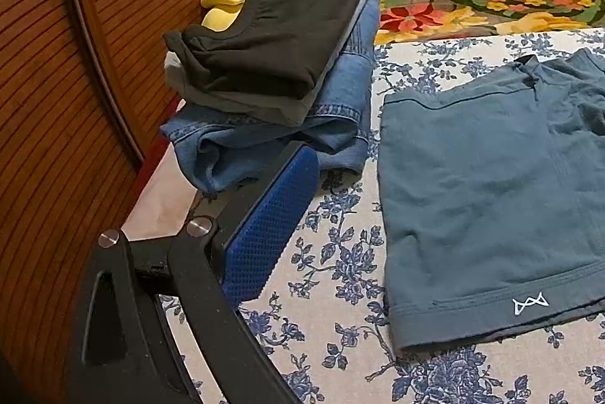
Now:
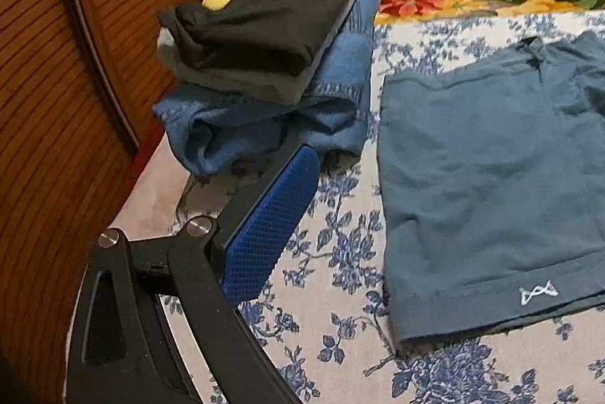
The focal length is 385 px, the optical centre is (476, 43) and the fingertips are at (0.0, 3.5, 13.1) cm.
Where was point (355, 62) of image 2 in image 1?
[356, 84]
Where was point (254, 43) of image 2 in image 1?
[259, 68]
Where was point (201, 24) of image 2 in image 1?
[208, 49]
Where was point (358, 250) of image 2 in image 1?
[360, 264]
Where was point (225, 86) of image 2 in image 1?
[231, 107]
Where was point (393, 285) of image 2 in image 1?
[394, 297]
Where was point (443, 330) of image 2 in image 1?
[440, 338]
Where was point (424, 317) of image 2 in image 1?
[423, 326]
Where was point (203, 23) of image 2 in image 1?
[209, 47]
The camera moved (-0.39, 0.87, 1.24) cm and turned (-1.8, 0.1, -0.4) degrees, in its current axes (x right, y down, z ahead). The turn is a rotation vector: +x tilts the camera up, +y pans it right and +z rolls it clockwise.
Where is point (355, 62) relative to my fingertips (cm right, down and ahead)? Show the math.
Same point in image 1: (356, 84)
Lens distortion: small
Without the rotation = (356, 84) rotated by (1.8, -0.1, 0.4) degrees = (355, 71)
Shift in y = 71 - 62 = 9 px, too small to triangulate
Depth by eye: about 29.7 cm
Right of the camera: about -9.7 cm
Down from the camera: about 1.5 cm
From the fingertips = (right, down, depth) - fingertips = (-9.7, 1.5, 29.7) - (0.0, 3.5, 13.1) = (-9.7, -2.0, 16.6) cm
Between the fingers? no
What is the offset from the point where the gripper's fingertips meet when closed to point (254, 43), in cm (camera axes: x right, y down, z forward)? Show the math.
Same point in image 1: (259, 68)
Lens distortion: too large to triangulate
Depth by eye: about 22.9 cm
Right of the camera: about -15.0 cm
Down from the camera: about 0.0 cm
From the fingertips = (right, down, depth) - fingertips = (-15.0, 0.0, 22.9) - (0.0, 3.5, 13.1) = (-15.0, -3.5, 9.8) cm
Between the fingers? no
